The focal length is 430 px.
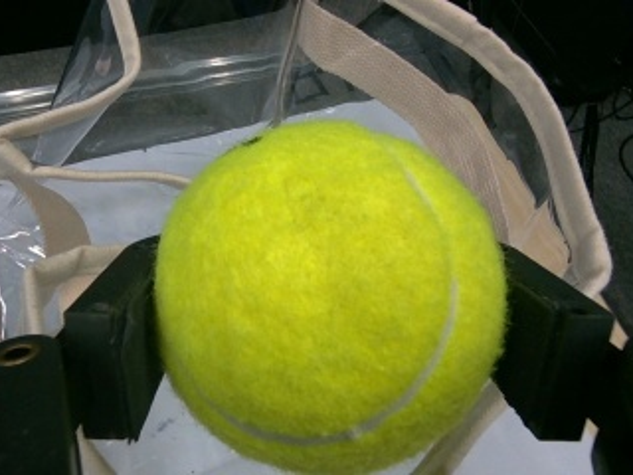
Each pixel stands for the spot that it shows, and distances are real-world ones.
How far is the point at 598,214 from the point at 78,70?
4.624ft

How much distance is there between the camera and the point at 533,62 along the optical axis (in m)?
1.454

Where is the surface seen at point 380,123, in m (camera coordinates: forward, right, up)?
(0.413, 0.060, 0.108)

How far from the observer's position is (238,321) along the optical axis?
2.51 inches

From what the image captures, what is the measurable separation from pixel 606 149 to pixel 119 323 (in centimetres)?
163.0

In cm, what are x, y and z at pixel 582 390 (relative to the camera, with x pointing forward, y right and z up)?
(7.4, 4.3, -2.5)

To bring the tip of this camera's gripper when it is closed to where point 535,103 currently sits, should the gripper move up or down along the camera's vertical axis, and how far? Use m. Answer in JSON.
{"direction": "up", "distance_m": 0.057}

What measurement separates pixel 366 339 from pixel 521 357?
0.112 ft

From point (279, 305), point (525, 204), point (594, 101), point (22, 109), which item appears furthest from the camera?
point (594, 101)

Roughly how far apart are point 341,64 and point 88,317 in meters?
0.190

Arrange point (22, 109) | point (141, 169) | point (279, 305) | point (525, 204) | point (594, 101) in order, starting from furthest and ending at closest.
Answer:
1. point (594, 101)
2. point (22, 109)
3. point (525, 204)
4. point (141, 169)
5. point (279, 305)

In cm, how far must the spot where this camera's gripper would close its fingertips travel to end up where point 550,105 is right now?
11.5

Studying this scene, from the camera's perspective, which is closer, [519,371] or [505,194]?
[519,371]

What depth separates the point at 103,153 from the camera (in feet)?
1.102

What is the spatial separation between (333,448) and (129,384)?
0.034 m

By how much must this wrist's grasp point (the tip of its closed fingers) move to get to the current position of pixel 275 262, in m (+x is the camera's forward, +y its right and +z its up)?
(-0.049, -0.005, 0.003)

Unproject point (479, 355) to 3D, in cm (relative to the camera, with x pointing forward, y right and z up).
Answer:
(7.0, 2.6, -1.9)

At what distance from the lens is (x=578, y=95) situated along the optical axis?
4.593 feet

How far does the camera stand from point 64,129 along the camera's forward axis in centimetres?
15.7

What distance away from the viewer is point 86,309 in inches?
2.53

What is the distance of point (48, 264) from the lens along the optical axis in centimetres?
12.2

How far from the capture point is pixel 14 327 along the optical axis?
271 mm

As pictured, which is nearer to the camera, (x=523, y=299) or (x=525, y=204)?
(x=523, y=299)

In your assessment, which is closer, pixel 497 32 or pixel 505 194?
pixel 505 194

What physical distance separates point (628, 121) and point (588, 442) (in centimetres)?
147.8

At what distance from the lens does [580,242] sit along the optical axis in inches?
5.37

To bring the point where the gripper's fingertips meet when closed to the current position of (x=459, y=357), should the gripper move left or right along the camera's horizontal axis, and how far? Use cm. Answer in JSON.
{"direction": "right", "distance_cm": 2.3}
